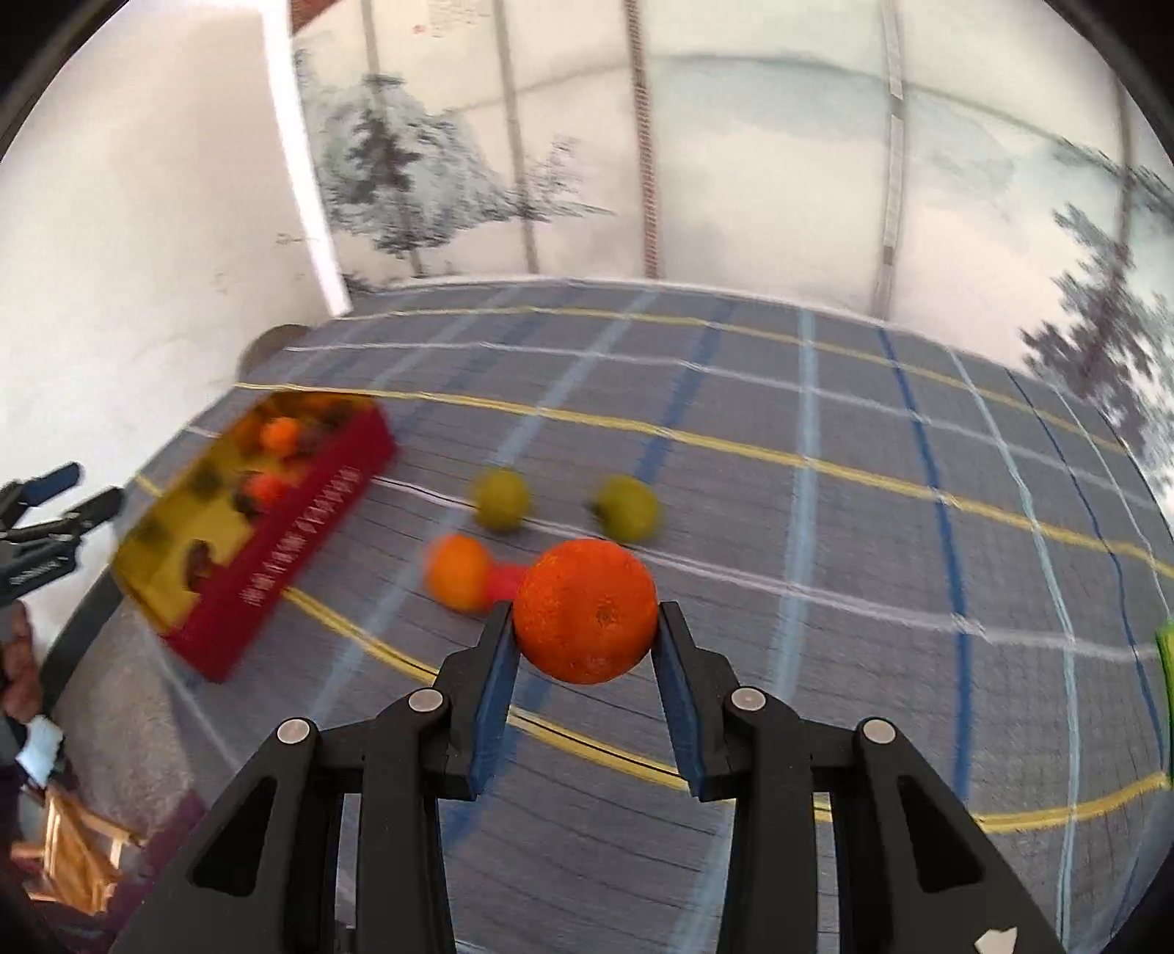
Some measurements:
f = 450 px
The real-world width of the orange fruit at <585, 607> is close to 1.4 inches.
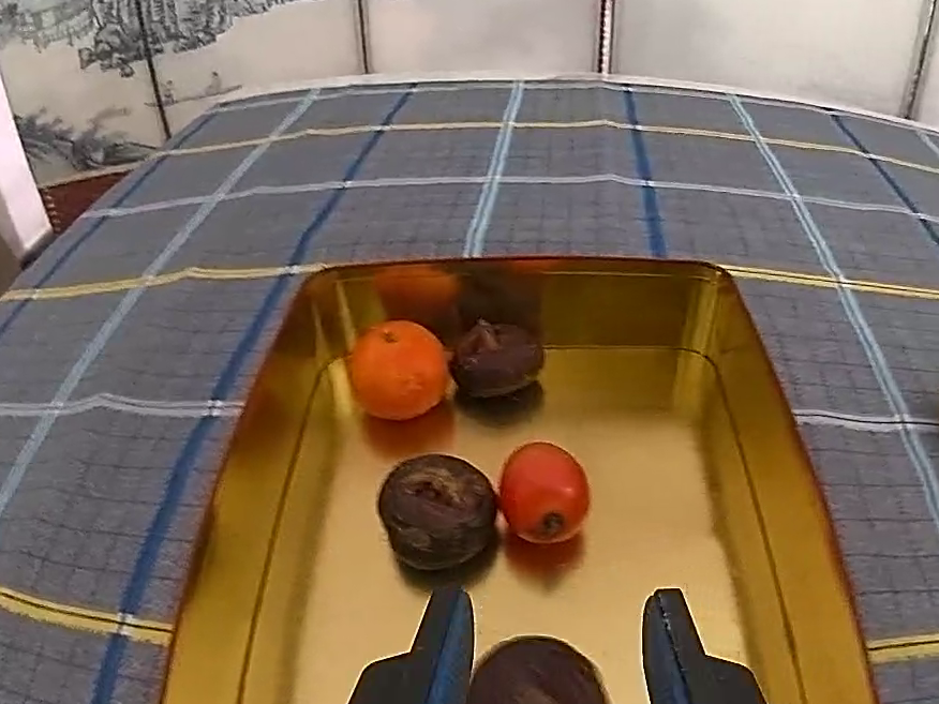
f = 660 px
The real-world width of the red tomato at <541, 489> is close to 1.1 inches.
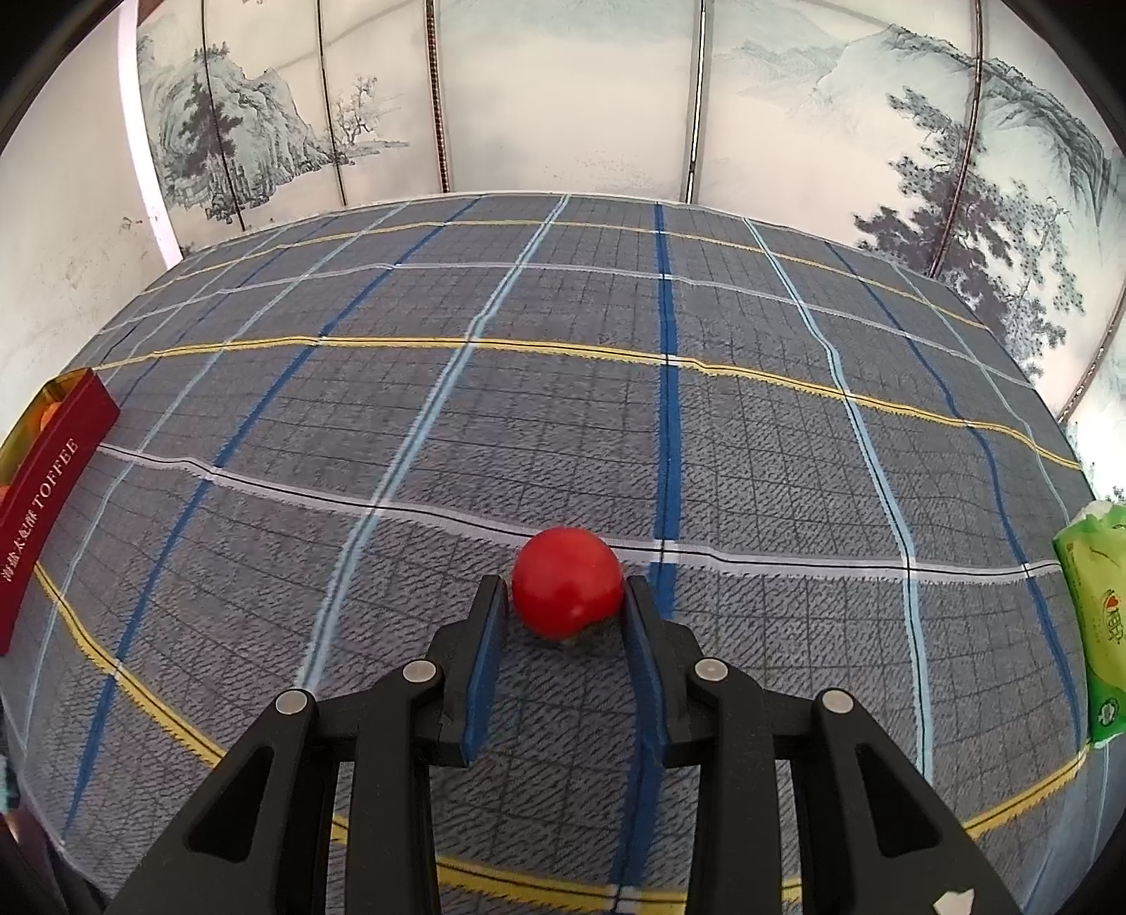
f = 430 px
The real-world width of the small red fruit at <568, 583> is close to 1.2 inches.
